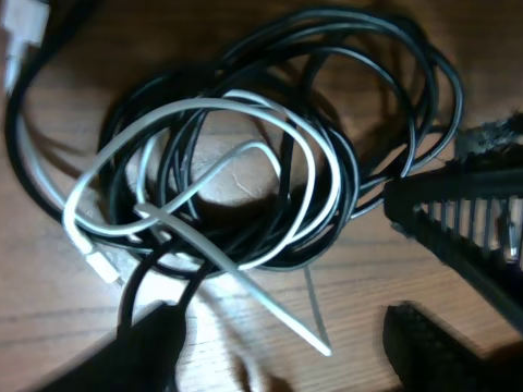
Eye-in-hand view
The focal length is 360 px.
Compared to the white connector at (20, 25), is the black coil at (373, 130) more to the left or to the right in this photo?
right
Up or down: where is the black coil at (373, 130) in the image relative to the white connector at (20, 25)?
down
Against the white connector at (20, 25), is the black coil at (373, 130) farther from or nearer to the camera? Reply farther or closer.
farther
